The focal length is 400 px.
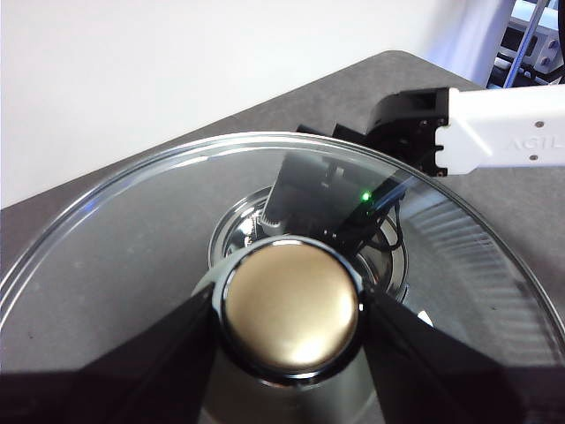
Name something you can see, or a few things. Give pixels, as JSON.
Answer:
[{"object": "lid", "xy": [133, 230]}]

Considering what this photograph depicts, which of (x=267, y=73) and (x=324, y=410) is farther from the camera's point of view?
(x=267, y=73)

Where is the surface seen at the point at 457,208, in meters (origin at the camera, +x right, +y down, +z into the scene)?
(0.089, -0.002, 0.213)

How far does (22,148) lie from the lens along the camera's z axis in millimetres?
671

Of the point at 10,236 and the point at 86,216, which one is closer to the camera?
the point at 86,216

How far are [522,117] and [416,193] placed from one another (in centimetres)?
13.0

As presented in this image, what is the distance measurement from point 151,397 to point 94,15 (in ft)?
2.296

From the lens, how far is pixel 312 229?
0.916ft

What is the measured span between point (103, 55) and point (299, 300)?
700 millimetres

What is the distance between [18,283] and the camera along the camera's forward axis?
0.564ft

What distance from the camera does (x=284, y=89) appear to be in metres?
0.992

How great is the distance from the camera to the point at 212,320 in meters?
0.113

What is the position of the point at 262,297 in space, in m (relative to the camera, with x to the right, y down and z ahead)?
(-0.007, 0.023, 0.108)

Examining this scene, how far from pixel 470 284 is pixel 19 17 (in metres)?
0.665

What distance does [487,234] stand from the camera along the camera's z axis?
0.204 meters

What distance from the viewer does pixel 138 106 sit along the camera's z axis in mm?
763

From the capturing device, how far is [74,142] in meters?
0.724

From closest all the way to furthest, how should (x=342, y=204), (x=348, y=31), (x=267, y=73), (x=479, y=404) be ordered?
1. (x=479, y=404)
2. (x=342, y=204)
3. (x=267, y=73)
4. (x=348, y=31)
